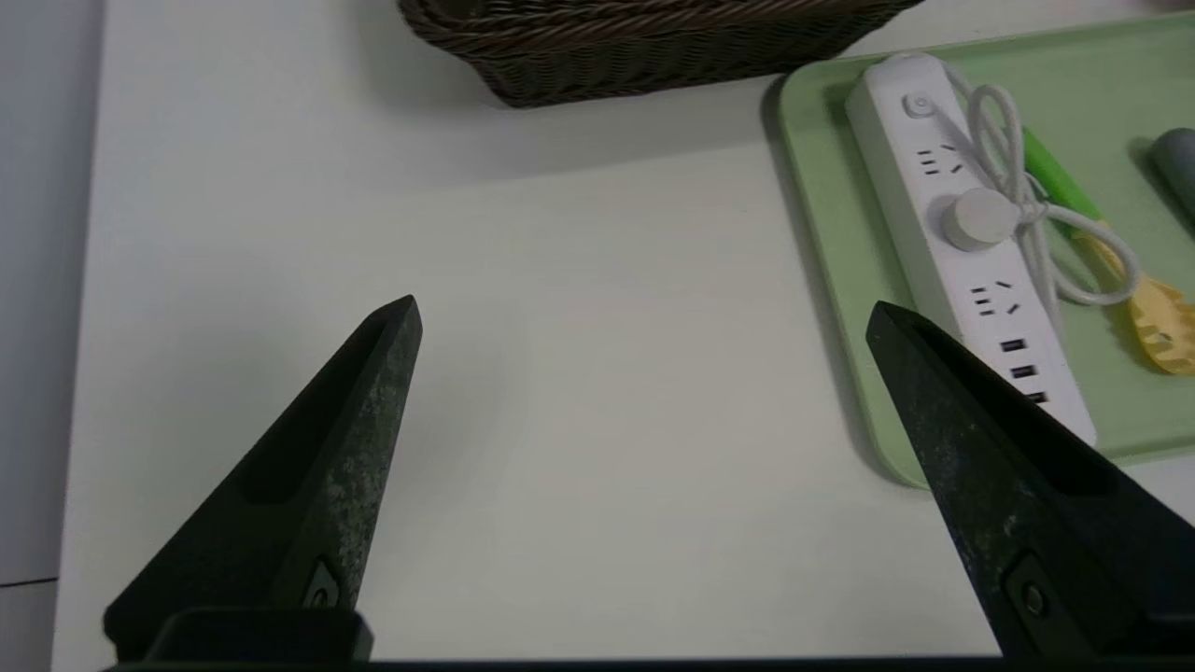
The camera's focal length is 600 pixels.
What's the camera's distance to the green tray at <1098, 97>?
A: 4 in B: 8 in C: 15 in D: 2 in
C
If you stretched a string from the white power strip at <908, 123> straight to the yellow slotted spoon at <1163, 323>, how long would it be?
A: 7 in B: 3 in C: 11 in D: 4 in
A
